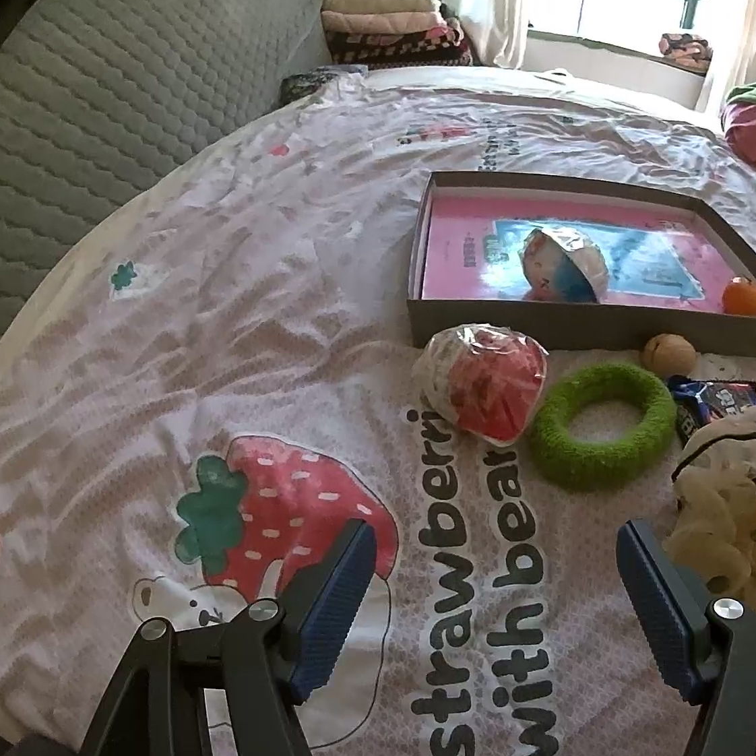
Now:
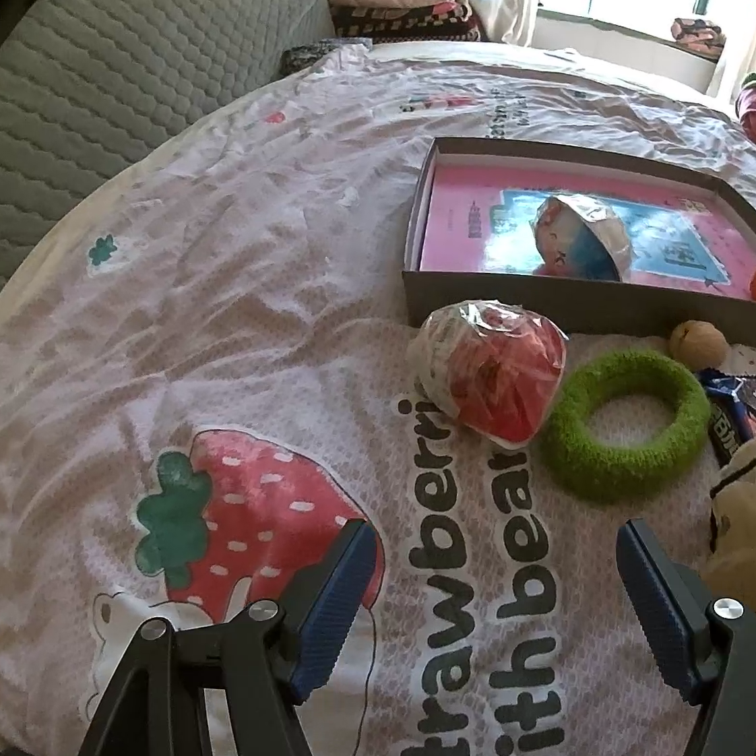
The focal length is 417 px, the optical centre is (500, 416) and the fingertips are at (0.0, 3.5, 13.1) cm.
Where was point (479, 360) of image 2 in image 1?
[473, 374]
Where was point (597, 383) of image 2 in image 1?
[576, 391]
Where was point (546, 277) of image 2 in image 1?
[533, 302]
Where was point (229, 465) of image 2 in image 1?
[264, 465]
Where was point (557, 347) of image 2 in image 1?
[539, 361]
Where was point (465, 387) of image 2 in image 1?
[462, 397]
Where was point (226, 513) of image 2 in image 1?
[260, 505]
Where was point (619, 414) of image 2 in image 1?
[596, 417]
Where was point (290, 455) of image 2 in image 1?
[316, 456]
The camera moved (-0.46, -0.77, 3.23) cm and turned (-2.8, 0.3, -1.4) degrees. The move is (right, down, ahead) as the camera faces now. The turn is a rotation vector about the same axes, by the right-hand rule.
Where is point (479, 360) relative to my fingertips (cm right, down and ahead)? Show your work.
Same point in image 1: (473, 374)
Lens distortion: small
Corrected for the turn = (473, 374) rotated by (2.8, -0.3, 1.4) degrees = (472, 353)
Parallax in x = 472 - 479 = -7 px, too small to triangulate
Estimated depth ≈ 14.9 cm
Right of the camera = (x - centre x) · depth / focal length = (479 - 500) · 14.9 / 417 = -0.8 cm
Down from the camera = (y - centre y) · depth / focal length = (360 - 416) · 14.9 / 417 = -2.0 cm
Offset = (right, down, depth) - fingertips = (-0.8, -2.0, 14.9) - (0.0, 3.5, 13.1) = (-0.8, -5.5, 1.8) cm
Between the fingers? no
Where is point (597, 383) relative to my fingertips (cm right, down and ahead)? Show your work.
Same point in image 1: (576, 391)
Lens distortion: too large to triangulate
Estimated depth ≈ 18.0 cm
Right of the camera = (x - centre x) · depth / focal length = (597 - 500) · 18.0 / 417 = 4.2 cm
Down from the camera = (y - centre y) · depth / focal length = (383 - 416) · 18.0 / 417 = -1.4 cm
Offset = (right, down, depth) - fingertips = (4.2, -1.4, 18.0) - (0.0, 3.5, 13.1) = (4.2, -4.9, 4.9) cm
Between the fingers? no
